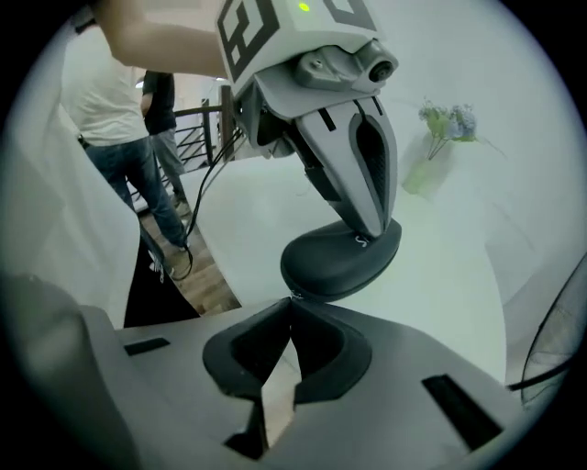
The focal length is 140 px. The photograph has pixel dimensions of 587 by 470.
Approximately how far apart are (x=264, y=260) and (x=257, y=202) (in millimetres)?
117

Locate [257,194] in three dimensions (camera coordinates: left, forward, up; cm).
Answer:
(6.7, 25.2, 7.1)

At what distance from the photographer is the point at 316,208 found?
240mm

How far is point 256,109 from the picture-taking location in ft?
0.25

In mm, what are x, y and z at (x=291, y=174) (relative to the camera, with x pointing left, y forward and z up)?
(4, 327, 140)

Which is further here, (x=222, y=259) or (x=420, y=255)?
(x=420, y=255)

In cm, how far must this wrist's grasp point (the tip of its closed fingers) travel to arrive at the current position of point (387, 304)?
12.1

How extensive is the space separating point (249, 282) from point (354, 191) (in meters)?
0.13

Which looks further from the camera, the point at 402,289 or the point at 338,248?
the point at 402,289

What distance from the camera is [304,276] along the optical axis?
3.88 inches

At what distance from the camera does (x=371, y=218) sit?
0.11m

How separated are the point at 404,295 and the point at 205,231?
27.4 centimetres

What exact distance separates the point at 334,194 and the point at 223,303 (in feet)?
3.07

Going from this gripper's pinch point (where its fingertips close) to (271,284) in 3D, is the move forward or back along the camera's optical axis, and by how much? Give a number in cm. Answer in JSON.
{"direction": "forward", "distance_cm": 3.1}

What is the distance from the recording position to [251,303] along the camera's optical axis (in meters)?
0.12

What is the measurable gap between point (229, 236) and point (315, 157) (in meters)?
0.14

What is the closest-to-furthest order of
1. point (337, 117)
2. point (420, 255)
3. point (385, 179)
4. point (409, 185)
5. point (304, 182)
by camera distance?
point (337, 117)
point (385, 179)
point (420, 255)
point (304, 182)
point (409, 185)

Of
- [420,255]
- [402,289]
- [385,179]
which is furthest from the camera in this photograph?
[420,255]

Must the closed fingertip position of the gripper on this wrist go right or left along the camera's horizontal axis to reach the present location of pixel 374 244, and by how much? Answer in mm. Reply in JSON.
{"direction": "right", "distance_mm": 83}

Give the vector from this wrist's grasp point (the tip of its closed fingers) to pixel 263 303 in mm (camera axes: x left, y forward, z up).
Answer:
(21, 15, -15)

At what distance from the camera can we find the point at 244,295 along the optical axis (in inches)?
4.93

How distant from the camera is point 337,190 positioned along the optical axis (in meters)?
0.10

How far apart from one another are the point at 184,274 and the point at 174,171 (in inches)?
37.75

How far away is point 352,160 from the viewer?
0.09m

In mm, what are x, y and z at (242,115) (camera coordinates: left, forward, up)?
(39, 86, 91)

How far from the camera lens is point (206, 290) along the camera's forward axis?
0.79 m

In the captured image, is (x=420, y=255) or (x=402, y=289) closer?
(x=402, y=289)
